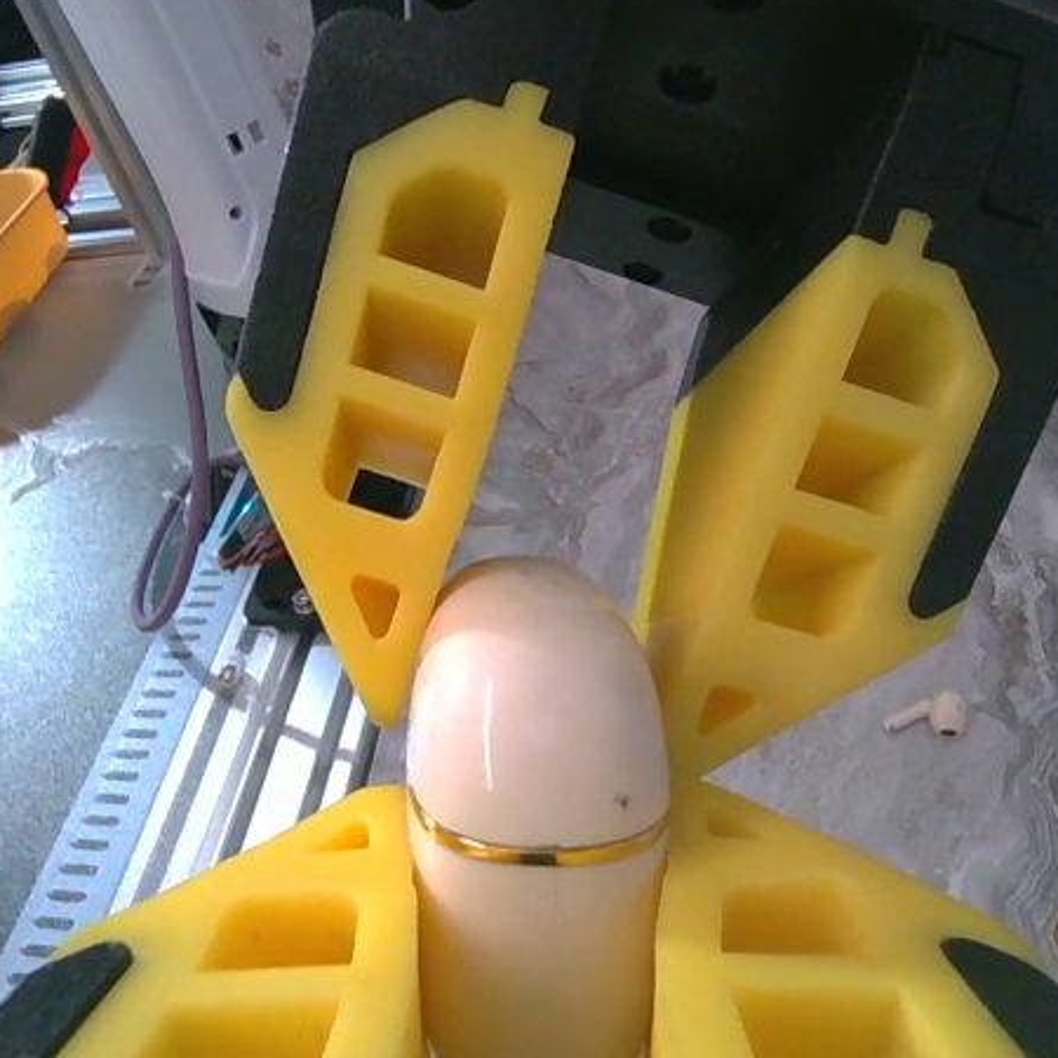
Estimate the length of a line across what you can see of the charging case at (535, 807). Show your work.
Actual size: about 2.1 cm
Endpoints: (407, 807), (668, 807)
Size in pixels = 668 - 407 = 261 px
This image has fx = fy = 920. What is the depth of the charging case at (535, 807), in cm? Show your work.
Depth = focal length * actual size / size in pixels = 920 * 2.1 / 261 = 7.4 cm
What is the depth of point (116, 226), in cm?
80.5
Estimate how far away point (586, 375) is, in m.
0.567
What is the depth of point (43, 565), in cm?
53.8
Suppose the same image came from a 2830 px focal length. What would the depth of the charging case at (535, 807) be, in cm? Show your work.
Depth = focal length * actual size / size in pixels = 2830 * 2.1 / 261 = 22.8 cm
